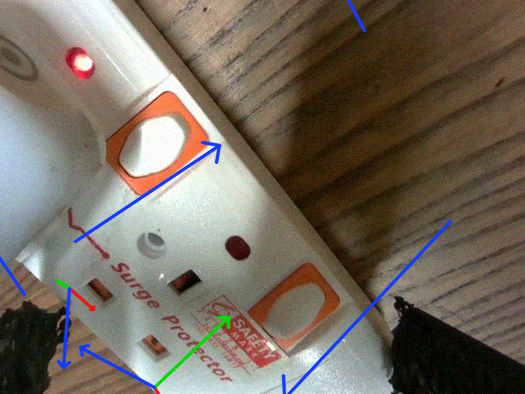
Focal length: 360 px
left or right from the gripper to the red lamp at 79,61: left
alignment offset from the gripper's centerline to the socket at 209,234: 4 millimeters to the left / 27 millimeters up
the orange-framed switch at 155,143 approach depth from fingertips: 6 millimeters
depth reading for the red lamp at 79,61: 75 millimeters
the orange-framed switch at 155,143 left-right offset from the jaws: 16 millimeters to the left
